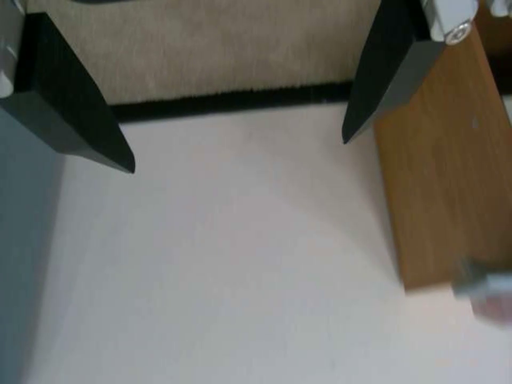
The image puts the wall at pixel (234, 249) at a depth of 620 millimeters.
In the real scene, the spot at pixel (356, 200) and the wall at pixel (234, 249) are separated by 311 millimeters, point to point.
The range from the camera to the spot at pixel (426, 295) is 574 millimeters.
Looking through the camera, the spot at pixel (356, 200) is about 640 millimeters away.
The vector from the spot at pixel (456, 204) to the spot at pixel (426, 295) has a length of 236 millimeters.
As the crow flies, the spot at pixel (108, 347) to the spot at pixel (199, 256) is 243 millimeters.
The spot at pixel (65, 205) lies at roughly 669 millimeters from the camera.
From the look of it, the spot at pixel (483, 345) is 545 millimeters from the camera.
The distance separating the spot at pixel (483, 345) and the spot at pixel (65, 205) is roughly 1004 millimeters.
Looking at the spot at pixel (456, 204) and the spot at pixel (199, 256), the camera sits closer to the spot at pixel (456, 204).
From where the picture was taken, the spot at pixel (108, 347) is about 571 millimeters away.
